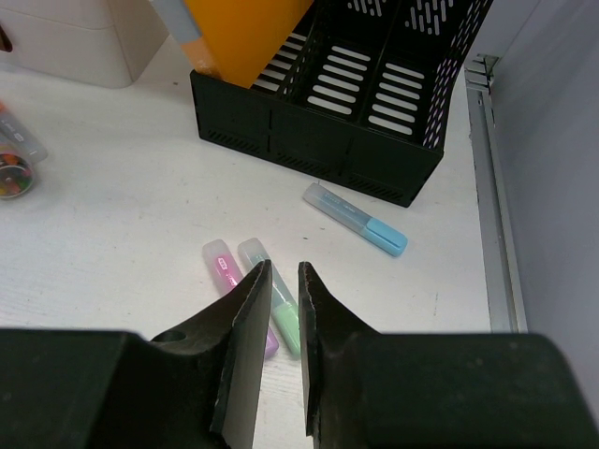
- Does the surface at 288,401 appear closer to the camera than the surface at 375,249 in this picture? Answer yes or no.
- yes
